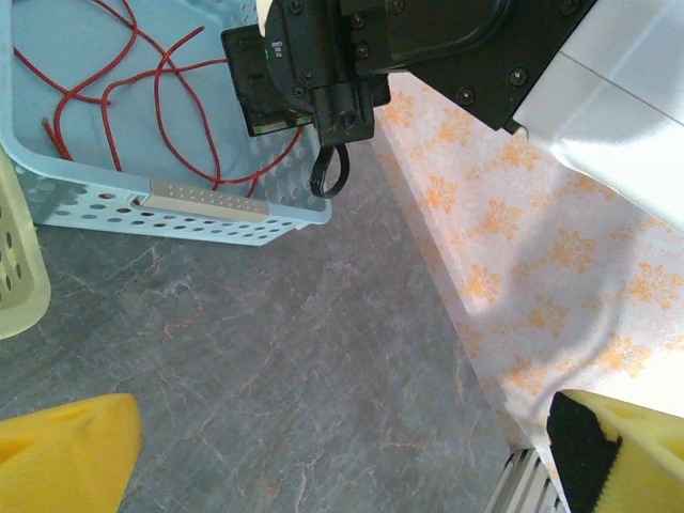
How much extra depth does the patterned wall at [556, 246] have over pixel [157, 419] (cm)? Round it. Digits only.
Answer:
27
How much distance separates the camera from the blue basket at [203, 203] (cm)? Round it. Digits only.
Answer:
25
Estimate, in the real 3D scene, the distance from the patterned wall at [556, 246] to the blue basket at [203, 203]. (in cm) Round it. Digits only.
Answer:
46
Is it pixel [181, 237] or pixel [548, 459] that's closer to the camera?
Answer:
pixel [181, 237]
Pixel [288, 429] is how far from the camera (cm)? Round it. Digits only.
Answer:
33
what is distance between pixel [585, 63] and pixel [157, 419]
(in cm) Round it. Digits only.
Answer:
28
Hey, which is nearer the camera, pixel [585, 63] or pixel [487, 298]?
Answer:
pixel [585, 63]
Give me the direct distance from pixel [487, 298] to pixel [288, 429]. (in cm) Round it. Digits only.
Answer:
38
